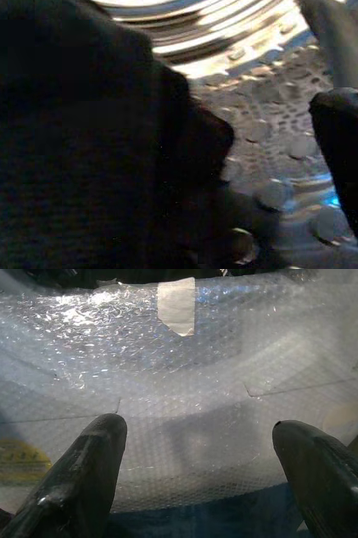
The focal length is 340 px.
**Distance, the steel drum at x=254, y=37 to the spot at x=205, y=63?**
Roughly 6.2 cm in a straight line.

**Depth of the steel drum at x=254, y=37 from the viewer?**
I'd say 37.4 cm.

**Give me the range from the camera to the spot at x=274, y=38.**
Approximately 35.8 cm.

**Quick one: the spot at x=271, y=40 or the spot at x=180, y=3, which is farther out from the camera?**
The spot at x=180, y=3 is further away.

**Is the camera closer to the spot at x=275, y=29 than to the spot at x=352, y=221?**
no

